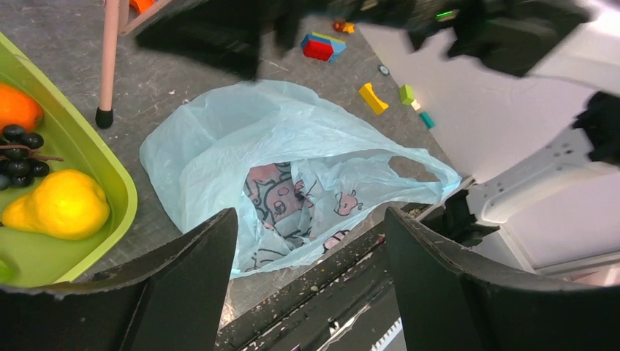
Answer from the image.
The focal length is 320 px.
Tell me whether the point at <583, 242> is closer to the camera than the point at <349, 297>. No
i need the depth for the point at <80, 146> Depth: 35.6 cm.
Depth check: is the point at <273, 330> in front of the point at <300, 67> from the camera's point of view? Yes
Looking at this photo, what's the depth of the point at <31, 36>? Close to 43.2 cm.
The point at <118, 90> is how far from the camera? Roughly 46.1 cm.
